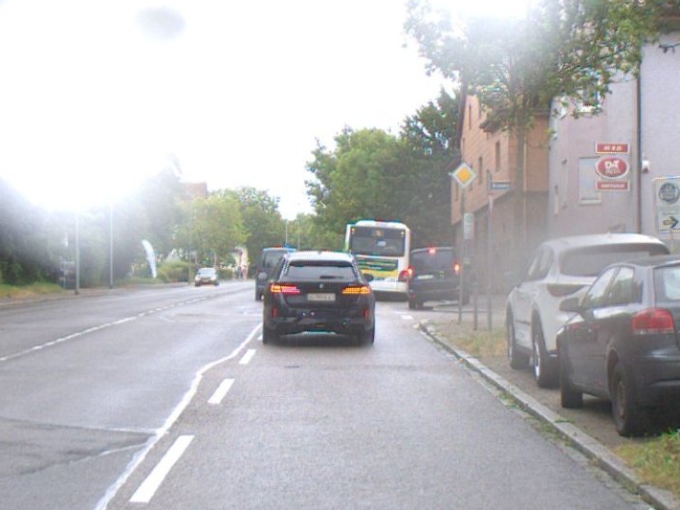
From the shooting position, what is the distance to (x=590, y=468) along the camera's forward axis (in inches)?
426

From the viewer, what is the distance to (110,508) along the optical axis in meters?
8.76

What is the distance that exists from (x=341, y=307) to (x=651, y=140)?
21933 millimetres

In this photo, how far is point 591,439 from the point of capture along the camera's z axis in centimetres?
1243

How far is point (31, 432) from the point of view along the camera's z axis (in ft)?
39.8

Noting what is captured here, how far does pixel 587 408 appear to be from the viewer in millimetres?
14599

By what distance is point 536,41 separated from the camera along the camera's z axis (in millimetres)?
23758

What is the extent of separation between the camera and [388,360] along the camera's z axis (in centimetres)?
2095

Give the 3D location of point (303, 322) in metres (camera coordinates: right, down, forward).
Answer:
(-0.59, 1.05, 25.01)

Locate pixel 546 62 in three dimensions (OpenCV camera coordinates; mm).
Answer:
(3209, -2850, 23958)

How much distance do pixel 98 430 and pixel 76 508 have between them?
352cm

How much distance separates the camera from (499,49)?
26.7m

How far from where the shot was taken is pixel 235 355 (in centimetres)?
2145

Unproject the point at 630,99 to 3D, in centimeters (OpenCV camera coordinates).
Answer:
(852, -436, 4512)
